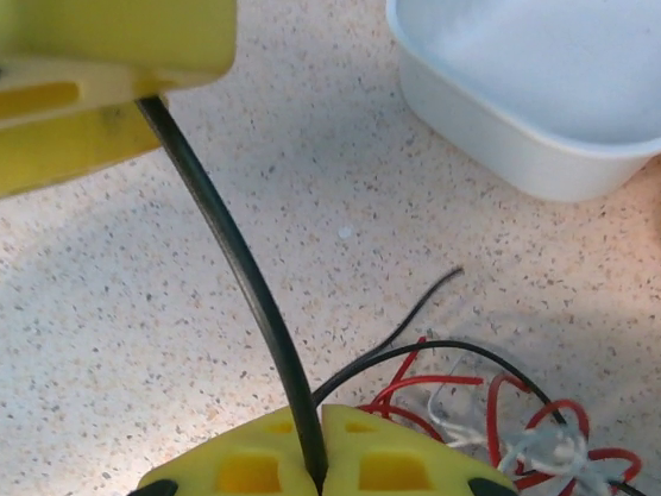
So how far away from us is the point at (608, 307) in this picture in centimetres? Round it. Tell me briefly. It's roughly 23 centimeters from the lens.
What's the z-distance of the point at (215, 416) from the camera in centimetres? Round it. Tell me briefly. Looks like 23 centimeters.
Give an estimate of the distance between the point at (65, 327) and the point at (215, 416). Use centimetres. Round it. Tell me briefly. Roughly 10 centimeters in a straight line.
